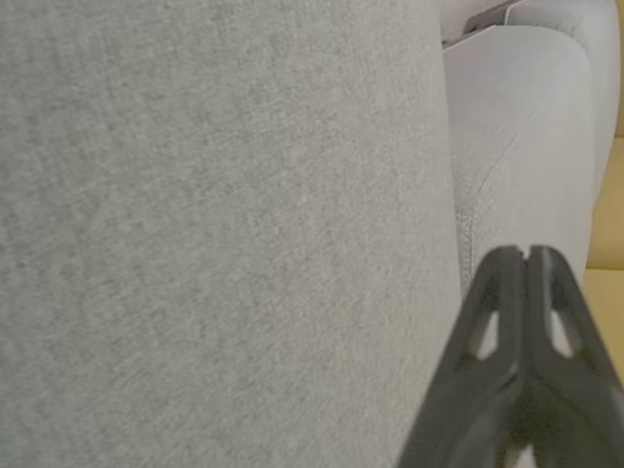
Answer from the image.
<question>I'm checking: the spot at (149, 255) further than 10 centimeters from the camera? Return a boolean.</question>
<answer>true</answer>
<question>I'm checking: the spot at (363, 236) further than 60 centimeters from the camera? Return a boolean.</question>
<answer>false</answer>
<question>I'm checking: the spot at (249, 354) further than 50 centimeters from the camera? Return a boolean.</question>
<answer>false</answer>
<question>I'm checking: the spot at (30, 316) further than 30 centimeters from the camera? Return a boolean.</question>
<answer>false</answer>
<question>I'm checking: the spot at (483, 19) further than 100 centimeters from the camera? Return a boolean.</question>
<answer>true</answer>
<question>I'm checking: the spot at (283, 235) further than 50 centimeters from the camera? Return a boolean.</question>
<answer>false</answer>
